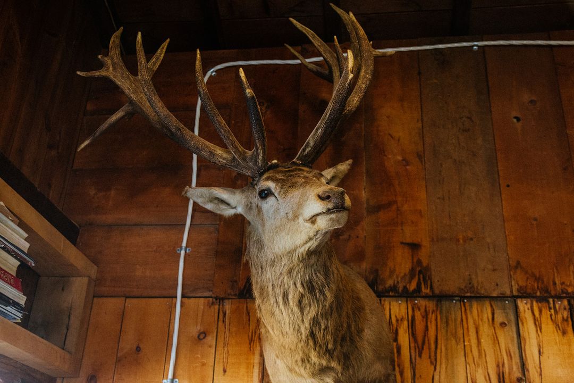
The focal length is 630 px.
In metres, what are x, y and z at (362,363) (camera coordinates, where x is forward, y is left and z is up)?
(2.93, -0.35, -0.80)

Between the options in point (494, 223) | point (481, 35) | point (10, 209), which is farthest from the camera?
point (481, 35)

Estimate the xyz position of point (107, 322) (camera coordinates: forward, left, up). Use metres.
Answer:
(3.64, 1.05, -0.76)

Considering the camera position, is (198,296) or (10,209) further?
(198,296)

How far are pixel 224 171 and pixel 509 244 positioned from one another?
1.76 metres

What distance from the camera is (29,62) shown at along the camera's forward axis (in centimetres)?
379

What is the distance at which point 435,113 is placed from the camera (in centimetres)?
400

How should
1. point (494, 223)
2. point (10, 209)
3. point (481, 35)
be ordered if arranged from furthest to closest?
point (481, 35), point (494, 223), point (10, 209)

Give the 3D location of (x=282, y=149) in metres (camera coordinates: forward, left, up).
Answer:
(3.99, 0.03, 0.27)

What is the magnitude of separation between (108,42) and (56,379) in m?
2.43

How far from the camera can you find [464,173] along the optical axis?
3775mm

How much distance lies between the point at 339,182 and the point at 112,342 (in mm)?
1585

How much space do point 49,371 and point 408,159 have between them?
2.38m

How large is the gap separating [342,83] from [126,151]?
1.77 meters

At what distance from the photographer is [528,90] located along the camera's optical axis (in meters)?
3.99

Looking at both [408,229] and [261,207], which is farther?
[408,229]

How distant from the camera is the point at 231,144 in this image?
121 inches

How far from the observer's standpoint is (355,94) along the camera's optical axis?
329 cm

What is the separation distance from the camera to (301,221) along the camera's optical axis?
276cm

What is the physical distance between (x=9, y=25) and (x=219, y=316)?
207 cm

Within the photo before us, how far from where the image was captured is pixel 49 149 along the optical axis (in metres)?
3.93

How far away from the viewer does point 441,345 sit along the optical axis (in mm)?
3311

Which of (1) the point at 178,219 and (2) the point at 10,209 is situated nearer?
(2) the point at 10,209
